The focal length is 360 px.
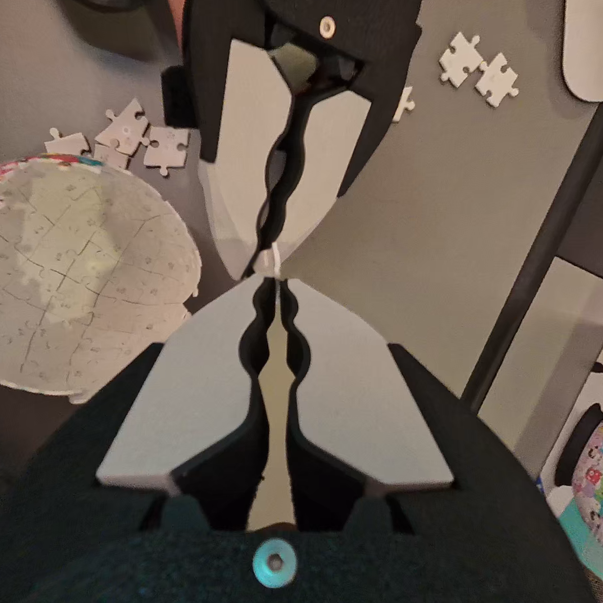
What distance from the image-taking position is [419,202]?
30.3 cm

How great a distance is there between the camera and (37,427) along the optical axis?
0.870ft

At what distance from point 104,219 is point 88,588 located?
0.167m

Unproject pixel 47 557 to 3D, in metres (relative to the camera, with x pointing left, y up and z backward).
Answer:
(0.037, -0.037, -0.049)

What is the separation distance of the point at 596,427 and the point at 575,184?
209 mm

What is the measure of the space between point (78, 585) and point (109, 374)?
0.177 meters

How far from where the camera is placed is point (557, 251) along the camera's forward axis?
0.331 meters

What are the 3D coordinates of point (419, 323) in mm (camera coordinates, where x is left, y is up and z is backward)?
(-98, -19, -316)

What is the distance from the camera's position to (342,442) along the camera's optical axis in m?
0.070

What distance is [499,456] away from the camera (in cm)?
6.9

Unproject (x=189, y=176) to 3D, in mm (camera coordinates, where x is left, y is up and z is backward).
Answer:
(84, 93, -266)

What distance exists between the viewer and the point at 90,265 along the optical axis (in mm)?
173

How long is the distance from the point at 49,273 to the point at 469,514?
0.595 feet

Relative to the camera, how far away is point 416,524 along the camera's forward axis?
5.8 cm

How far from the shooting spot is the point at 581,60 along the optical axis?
309 millimetres

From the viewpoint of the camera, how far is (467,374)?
330mm
